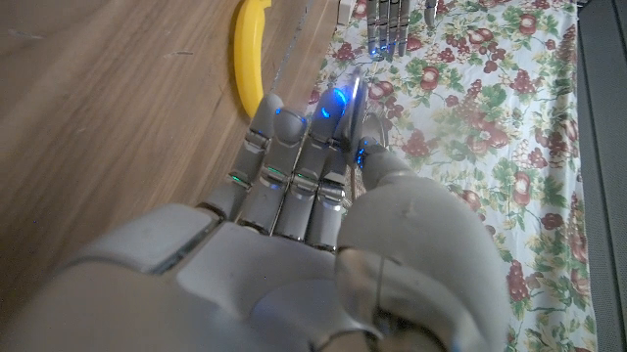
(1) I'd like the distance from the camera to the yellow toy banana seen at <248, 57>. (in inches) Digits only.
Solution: 11.1
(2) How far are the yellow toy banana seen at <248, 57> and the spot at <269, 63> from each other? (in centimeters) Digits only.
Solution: 12.6
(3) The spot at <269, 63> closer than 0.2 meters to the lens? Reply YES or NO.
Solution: NO
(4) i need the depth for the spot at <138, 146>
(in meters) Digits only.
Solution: 0.194
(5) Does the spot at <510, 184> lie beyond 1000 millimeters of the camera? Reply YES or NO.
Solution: NO
